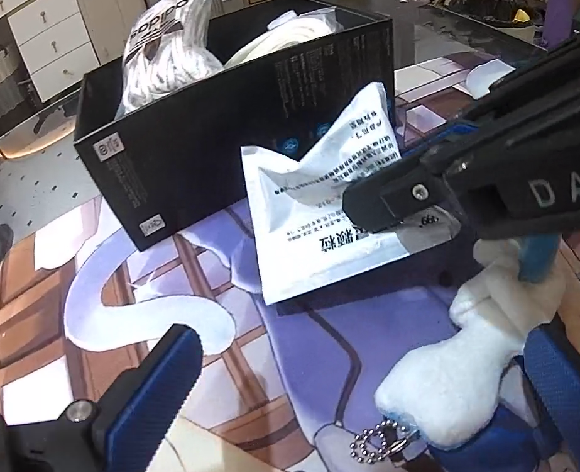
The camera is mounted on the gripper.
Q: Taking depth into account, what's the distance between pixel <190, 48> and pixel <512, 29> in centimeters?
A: around 86.2 cm
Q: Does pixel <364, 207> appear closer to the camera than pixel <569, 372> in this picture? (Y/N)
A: N
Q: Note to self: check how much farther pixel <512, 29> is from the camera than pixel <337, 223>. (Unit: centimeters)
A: around 55.1 cm
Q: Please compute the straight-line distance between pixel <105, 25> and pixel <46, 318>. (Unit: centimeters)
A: around 173.4 cm
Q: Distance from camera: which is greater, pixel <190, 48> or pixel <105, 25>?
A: pixel <105, 25>
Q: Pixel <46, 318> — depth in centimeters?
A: around 18.8 cm
